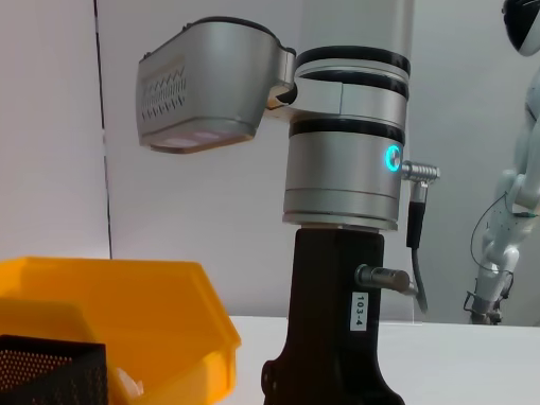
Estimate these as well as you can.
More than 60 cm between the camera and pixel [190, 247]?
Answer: Yes
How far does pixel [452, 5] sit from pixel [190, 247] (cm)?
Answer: 195.8 cm
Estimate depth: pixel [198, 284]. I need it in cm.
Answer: 50.4 cm
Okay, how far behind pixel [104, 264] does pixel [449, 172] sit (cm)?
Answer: 196.6 cm
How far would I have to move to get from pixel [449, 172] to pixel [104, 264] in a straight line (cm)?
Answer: 214.3 cm
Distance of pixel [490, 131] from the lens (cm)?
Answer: 247.0 cm
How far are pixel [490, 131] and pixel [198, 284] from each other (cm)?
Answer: 218.7 cm
